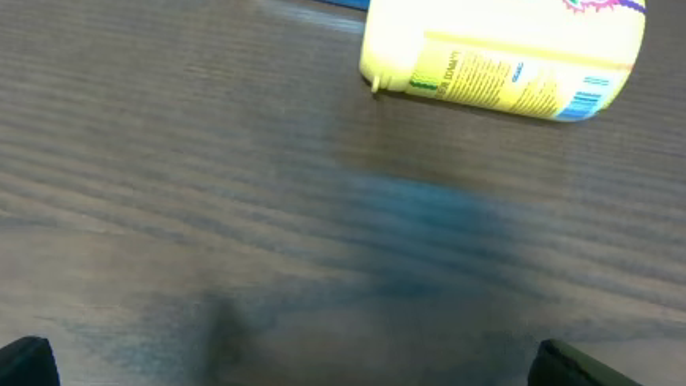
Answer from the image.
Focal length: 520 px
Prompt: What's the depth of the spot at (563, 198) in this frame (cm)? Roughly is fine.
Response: 21 cm or so.

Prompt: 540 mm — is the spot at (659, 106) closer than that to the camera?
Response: yep

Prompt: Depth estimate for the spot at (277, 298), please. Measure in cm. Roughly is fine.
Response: 18 cm, roughly.

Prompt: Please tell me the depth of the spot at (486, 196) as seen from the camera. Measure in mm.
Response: It's roughly 206 mm from the lens.

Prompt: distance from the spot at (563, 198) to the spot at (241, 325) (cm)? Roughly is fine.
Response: It comes to 13 cm.

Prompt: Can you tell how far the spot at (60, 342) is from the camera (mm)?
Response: Roughly 165 mm.

